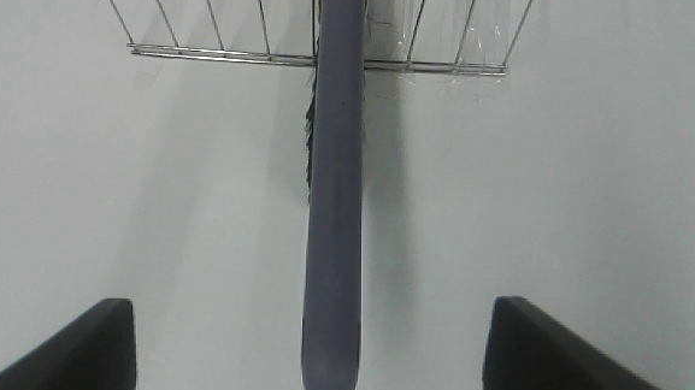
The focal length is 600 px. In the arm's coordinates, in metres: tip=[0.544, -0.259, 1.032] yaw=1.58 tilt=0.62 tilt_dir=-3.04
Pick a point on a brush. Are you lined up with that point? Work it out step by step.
Brush: pixel (333, 158)
Spot straight below the gripper: (325, 340)
Offset right in the picture ≈ 0.005 m
Offset up in the picture ≈ 0.089 m
Picture right, in the arm's axes = (cos(yaw), sin(yaw)) = (cos(1.58), sin(1.58)) = (-0.009, 1.000)
Picture up, in the arm's axes = (-sin(yaw), cos(yaw)) = (-1.000, -0.009)
Move = offset right · picture right + offset up · picture up = 0.005 · (-0.009, 1.000) + 0.089 · (-1.000, -0.009) = (-0.089, 0.004) m
Goal = tip + move = (0.544, -0.259) + (-0.089, 0.004) = (0.455, -0.255) m
Distance to move = √((-0.089)² + 0.004²) = 0.089 m
Lined up (within 0.02 m)? 0.089 ≥ 0.02, so no
